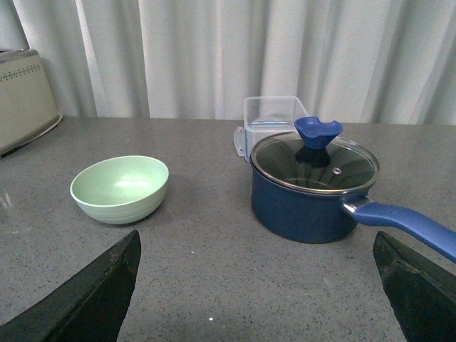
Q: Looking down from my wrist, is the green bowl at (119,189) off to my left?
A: Yes
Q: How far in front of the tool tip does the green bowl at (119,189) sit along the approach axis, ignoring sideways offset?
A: Around 30.8 centimeters
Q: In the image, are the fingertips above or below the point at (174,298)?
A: Above
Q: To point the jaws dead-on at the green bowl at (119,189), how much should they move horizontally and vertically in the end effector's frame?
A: Left: 18.5 centimeters, then down: 18.1 centimeters
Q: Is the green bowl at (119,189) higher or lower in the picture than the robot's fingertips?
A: Higher
